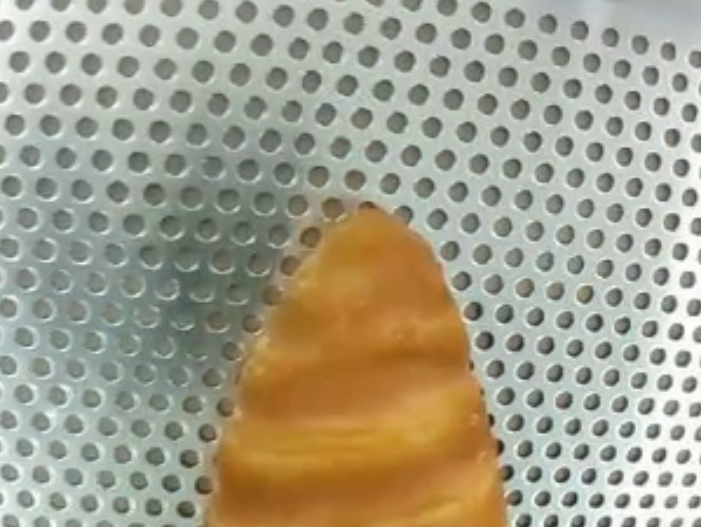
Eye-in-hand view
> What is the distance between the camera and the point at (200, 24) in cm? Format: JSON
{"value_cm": 18.0}
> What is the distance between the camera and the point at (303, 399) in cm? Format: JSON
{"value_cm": 16.7}
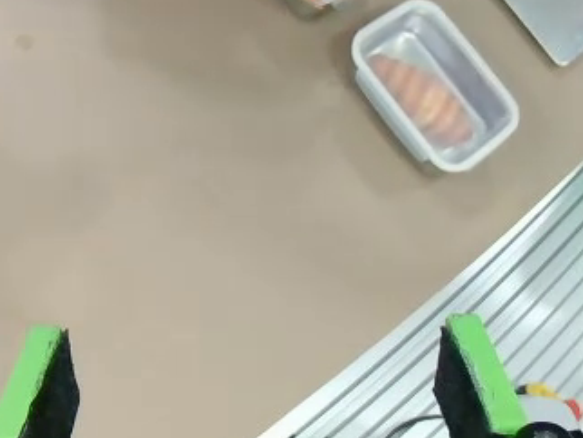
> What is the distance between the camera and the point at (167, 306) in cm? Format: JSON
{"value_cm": 65.4}
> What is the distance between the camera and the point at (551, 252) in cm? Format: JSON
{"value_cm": 90.7}
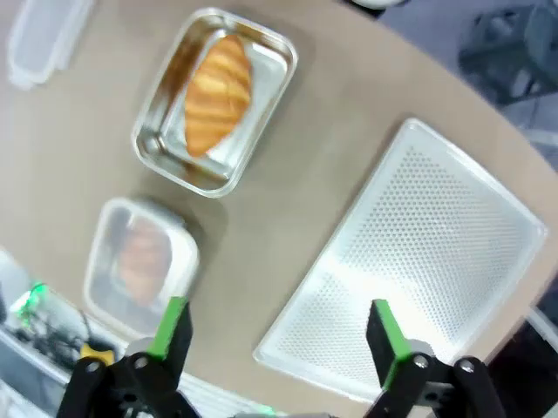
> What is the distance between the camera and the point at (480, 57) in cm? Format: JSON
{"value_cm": 91.9}
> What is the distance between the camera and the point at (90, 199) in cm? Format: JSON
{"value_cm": 40.4}
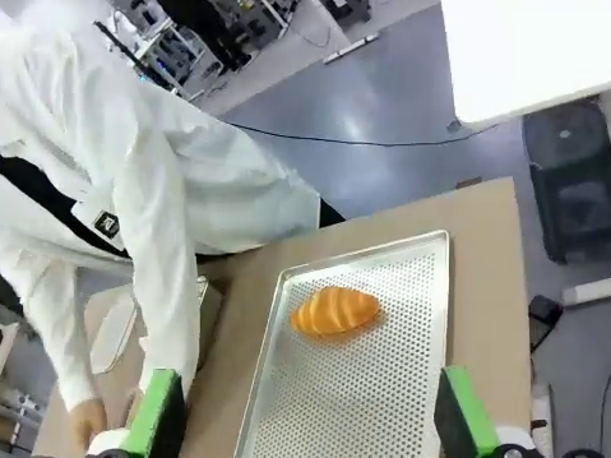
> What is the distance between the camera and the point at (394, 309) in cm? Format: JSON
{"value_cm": 61.6}
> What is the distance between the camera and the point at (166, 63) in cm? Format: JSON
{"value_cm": 460.7}
